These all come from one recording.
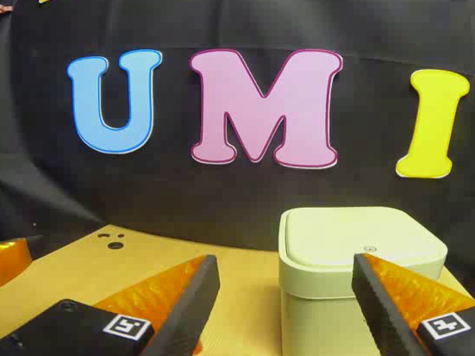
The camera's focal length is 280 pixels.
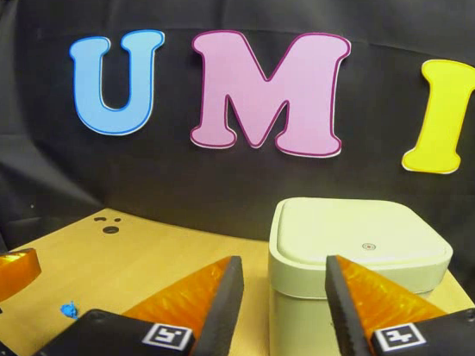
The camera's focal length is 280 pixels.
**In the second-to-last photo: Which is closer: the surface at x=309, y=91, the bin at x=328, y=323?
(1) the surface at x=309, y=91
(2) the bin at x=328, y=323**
2

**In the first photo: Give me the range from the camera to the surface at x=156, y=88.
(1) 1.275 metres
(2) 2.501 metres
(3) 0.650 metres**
3

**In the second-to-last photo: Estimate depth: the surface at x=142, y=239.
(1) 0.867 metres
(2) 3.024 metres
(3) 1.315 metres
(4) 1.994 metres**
1

